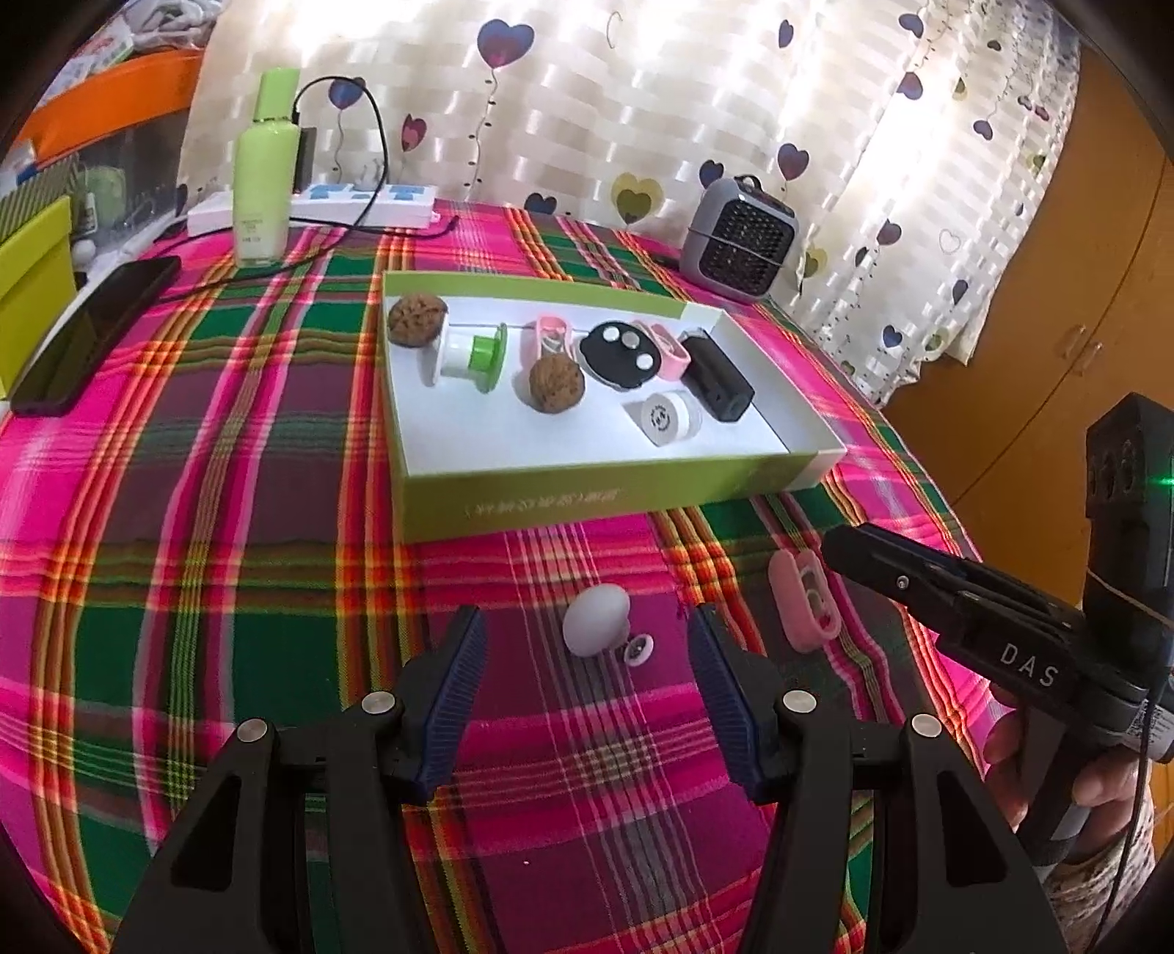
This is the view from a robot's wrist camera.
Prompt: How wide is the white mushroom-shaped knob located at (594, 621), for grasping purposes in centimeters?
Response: 2.1

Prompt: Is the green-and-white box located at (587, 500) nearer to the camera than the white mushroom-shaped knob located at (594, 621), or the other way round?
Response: white mushroom-shaped knob

